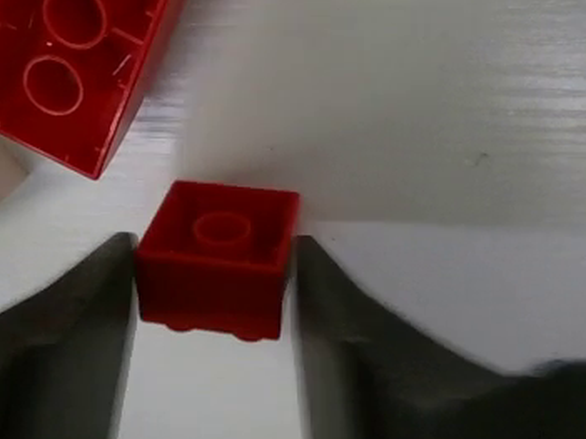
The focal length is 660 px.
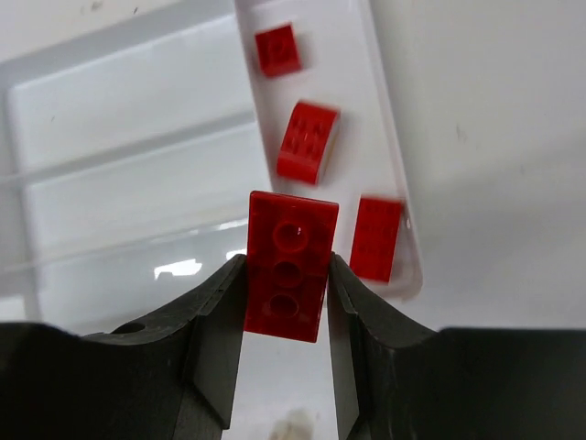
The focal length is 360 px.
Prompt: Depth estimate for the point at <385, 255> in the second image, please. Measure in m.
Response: 0.268 meters.

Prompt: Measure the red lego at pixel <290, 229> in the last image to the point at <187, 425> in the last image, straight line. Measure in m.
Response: My estimate is 0.074 meters.

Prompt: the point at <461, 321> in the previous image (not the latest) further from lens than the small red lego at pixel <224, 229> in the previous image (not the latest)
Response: Yes

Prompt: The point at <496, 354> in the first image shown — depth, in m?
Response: Roughly 0.177 meters from the viewpoint.

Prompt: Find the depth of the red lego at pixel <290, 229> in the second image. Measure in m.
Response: I'd say 0.135 meters.

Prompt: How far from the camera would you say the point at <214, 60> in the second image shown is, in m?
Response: Looks like 0.317 meters.

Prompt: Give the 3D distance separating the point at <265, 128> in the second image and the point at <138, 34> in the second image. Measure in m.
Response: Around 0.153 meters, point to point.

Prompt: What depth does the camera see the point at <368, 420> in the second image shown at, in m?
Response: 0.068 meters from the camera.

